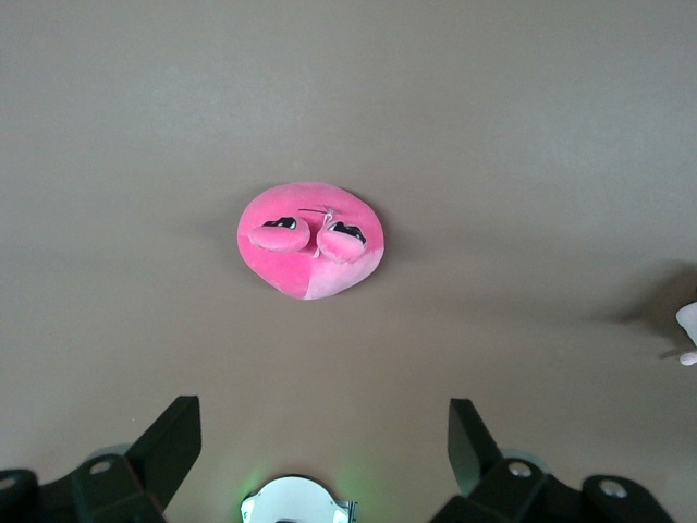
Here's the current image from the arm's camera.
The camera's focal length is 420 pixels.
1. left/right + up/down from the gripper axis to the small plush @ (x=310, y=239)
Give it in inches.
1.4 left, 2.6 up
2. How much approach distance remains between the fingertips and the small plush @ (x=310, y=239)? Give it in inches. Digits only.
12.3
